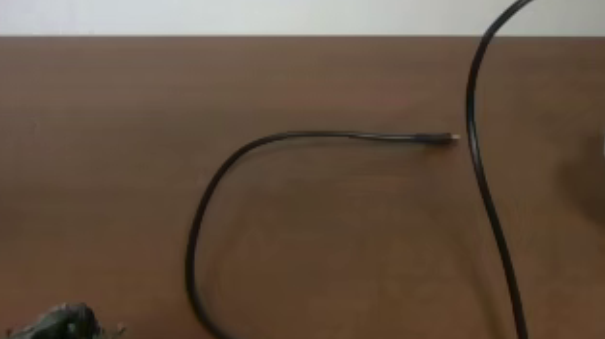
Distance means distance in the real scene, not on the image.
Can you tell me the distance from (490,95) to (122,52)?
0.360 meters

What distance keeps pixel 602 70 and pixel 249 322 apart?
0.382 meters

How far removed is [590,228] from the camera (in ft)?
1.177

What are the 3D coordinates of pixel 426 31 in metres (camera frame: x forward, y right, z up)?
(0.608, 0.124, 0.138)

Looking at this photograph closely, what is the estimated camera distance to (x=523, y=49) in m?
0.566

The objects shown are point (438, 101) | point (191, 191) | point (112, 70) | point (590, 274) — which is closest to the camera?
point (590, 274)

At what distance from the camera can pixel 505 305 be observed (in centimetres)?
32.1

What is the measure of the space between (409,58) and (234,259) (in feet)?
0.935

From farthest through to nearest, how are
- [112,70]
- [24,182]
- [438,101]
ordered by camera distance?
[112,70]
[438,101]
[24,182]

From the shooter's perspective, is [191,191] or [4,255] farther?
[191,191]

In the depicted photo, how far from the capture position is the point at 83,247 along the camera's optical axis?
39.7 centimetres

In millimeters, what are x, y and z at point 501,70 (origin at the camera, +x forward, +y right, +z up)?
(536, 178, 88)

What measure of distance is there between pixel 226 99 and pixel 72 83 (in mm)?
149

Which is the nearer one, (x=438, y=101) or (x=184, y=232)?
(x=184, y=232)

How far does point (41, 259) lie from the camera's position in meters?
0.393

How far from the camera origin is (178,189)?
1.428 feet

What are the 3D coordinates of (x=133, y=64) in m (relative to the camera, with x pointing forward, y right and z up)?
(0.613, -0.156, 0.100)

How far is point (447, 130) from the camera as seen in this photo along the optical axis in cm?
46.3

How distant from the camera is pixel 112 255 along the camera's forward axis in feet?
1.275

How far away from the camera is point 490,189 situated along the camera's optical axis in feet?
1.316

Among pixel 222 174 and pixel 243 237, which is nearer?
pixel 243 237

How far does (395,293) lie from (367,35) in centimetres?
34.9

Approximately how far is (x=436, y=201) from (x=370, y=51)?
0.777 ft
